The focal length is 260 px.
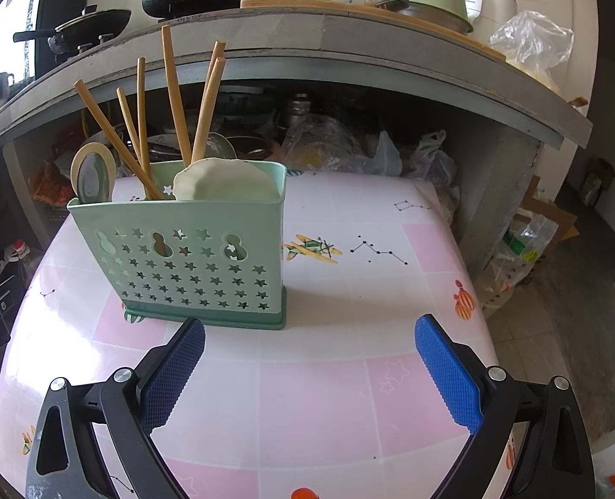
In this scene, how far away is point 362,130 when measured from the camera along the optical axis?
723 millimetres

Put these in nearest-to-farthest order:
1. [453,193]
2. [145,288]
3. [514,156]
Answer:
[145,288] < [514,156] < [453,193]

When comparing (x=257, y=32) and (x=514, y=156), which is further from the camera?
(x=514, y=156)

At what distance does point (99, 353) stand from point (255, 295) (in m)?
0.19

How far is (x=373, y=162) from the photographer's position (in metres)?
0.54

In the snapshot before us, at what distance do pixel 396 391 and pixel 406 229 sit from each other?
24.0 centimetres

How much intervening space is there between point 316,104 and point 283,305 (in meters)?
0.72

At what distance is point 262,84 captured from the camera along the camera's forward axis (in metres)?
0.68

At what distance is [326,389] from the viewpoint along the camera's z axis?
0.671ft

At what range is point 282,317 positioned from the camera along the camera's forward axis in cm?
25.3

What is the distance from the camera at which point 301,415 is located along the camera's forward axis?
186 mm

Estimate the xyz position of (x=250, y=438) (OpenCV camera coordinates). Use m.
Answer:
(-0.046, 0.151, 0.167)

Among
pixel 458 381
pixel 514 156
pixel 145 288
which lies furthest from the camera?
pixel 514 156

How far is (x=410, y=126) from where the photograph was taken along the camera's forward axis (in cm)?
73.8

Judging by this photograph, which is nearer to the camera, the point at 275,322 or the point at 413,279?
the point at 275,322

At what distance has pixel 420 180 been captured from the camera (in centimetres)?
50.4

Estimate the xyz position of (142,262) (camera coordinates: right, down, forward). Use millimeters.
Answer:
(-137, 11, 187)

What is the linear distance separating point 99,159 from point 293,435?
287mm

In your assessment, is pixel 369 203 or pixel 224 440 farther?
pixel 369 203

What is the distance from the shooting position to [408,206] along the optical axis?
41.3 centimetres

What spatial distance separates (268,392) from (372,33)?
0.43 meters

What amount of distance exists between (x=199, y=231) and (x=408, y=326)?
21.9 centimetres

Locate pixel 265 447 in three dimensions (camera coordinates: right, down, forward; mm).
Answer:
(-33, 156, 163)
